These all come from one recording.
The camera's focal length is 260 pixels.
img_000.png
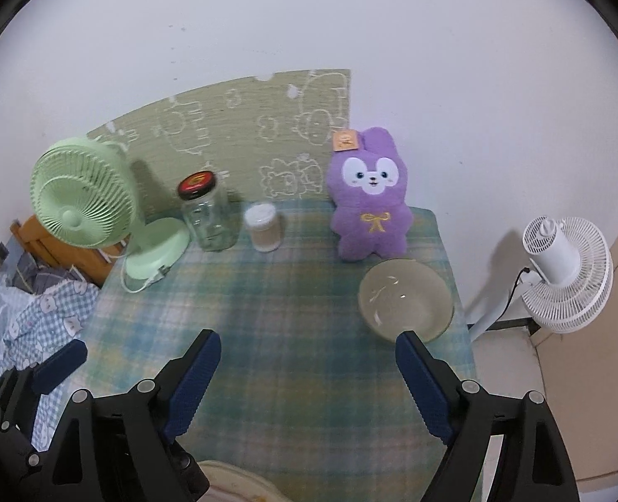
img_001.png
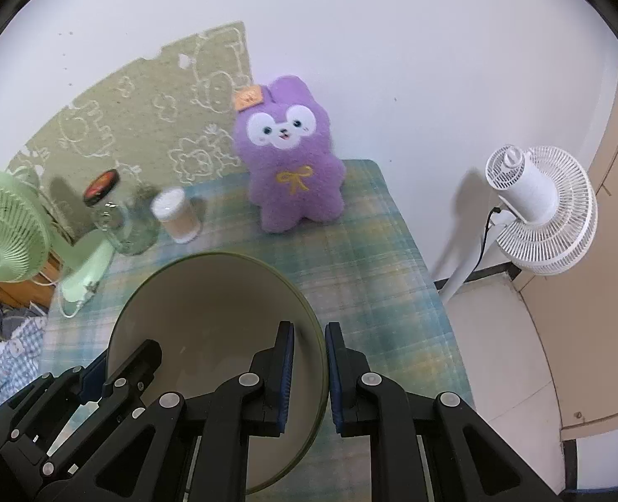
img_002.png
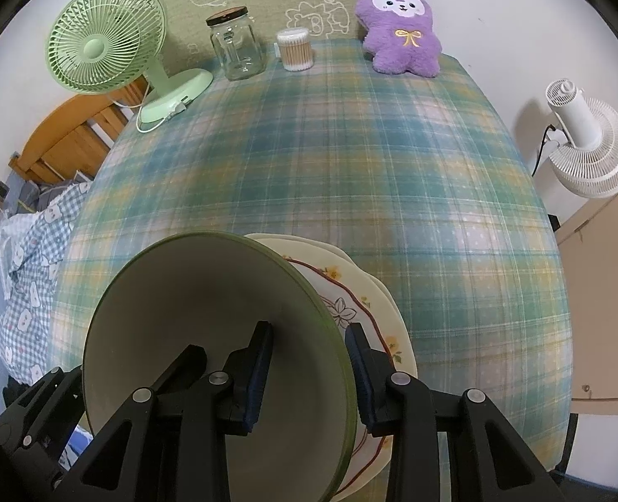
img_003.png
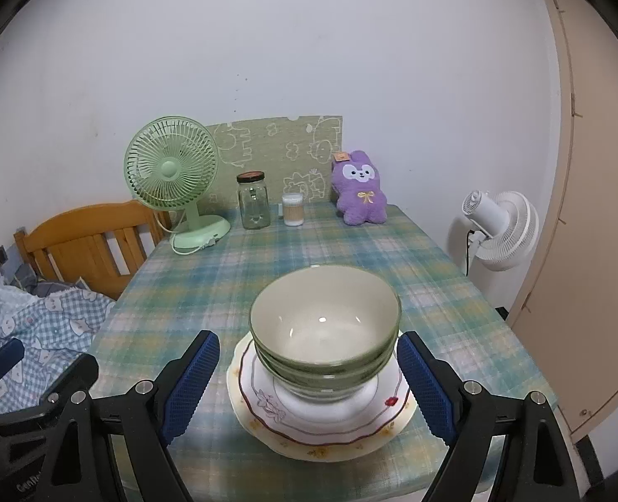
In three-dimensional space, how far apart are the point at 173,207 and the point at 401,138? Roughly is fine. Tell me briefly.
Just about 26 inches.
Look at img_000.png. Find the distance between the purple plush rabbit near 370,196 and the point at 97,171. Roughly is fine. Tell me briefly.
My estimate is 16 inches.
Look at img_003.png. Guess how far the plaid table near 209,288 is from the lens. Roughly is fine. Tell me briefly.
Around 18 inches.
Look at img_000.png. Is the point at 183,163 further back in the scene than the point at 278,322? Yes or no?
yes
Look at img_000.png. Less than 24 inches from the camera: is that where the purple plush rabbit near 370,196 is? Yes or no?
yes
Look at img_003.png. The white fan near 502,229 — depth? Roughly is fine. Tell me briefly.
25 inches from the camera.
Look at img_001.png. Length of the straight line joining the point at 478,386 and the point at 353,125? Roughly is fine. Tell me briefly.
The distance is about 41 inches.
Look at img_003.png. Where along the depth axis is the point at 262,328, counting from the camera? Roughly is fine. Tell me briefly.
It's 8 inches away.
